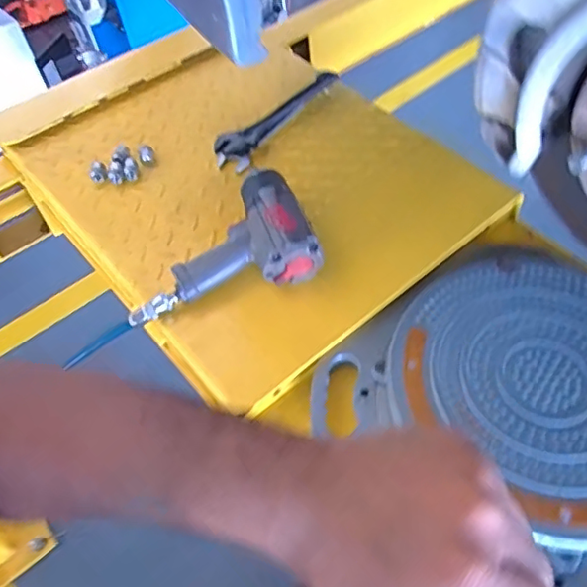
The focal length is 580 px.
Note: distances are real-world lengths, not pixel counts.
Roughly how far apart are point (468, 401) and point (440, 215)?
27.2cm

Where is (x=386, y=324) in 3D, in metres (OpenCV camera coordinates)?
(0.112, 0.037, 0.686)

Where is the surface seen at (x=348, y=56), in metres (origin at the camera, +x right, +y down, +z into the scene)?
(0.130, -0.551, 1.325)

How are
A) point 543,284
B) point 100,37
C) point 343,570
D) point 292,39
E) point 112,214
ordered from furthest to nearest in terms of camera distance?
point 100,37
point 292,39
point 112,214
point 543,284
point 343,570

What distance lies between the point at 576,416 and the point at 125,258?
0.574 metres

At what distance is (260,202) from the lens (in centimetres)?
72.5

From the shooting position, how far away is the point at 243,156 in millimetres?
865

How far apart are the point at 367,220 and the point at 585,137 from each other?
0.416 m

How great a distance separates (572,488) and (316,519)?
405mm

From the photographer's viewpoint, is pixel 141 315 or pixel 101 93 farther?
pixel 101 93

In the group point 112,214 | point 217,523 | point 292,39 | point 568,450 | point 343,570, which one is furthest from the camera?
point 292,39

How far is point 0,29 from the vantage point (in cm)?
232.4

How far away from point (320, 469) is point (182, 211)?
610 mm

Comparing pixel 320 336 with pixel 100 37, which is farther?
pixel 100 37

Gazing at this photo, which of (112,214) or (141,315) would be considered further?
(112,214)

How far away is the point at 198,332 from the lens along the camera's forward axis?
705 millimetres

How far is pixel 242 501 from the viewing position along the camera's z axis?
26.1 cm

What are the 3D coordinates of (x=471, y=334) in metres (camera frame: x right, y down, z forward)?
(0.206, 0.047, 0.657)

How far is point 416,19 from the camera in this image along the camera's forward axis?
1366 mm

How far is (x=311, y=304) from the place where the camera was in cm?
70.6

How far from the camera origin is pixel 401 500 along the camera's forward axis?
0.232 m

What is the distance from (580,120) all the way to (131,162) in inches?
25.78

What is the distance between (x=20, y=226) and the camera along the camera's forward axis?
1.040 metres
